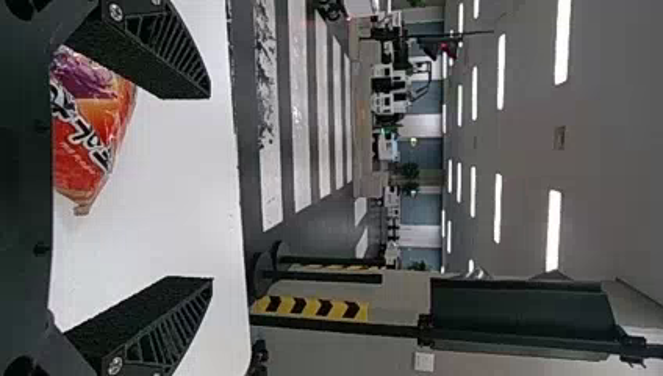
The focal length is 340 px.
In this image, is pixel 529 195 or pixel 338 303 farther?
pixel 529 195

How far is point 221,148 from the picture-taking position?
0.587 meters

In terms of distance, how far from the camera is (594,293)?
4.659 feet

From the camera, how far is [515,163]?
5190 millimetres

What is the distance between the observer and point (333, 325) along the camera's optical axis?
153.7 cm

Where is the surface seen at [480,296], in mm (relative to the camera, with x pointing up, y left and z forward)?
(-491, -641, 1507)

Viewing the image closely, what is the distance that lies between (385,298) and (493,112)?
5.250 m

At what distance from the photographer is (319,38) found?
13.491 ft

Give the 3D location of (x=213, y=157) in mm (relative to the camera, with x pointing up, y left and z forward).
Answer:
(48, 204, 562)

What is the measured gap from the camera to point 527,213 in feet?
15.321

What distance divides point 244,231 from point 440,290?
4.299ft

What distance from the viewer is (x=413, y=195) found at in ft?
38.973

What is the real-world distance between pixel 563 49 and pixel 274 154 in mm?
3241

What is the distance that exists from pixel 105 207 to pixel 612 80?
3559 millimetres

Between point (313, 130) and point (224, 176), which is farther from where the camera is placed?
point (313, 130)

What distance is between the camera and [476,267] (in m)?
7.979

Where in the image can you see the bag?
(91, 124)

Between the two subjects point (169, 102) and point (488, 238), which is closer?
point (169, 102)
